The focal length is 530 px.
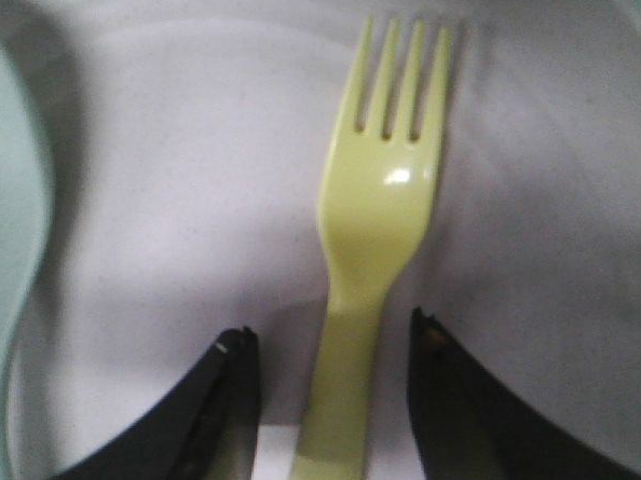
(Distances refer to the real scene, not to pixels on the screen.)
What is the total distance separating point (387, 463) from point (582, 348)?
2.04 inches

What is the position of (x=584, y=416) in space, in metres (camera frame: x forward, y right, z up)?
(0.122, 0.059, -0.040)

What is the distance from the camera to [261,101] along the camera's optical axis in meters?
0.12

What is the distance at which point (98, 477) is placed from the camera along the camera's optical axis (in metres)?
0.07

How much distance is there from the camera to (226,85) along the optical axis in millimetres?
124

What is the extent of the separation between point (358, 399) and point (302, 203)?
0.05 meters

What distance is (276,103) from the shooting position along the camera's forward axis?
0.12m

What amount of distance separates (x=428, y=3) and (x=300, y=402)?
0.10m

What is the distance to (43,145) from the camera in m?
0.13

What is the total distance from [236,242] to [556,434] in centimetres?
8.1

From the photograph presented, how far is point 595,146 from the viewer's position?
0.12m

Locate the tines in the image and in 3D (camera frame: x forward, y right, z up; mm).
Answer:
(409,78), at (113, 19, 35)

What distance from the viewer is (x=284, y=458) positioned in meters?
0.13

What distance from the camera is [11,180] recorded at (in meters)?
0.13

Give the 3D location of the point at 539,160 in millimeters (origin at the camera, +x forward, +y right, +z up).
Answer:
(119, 49, 18)
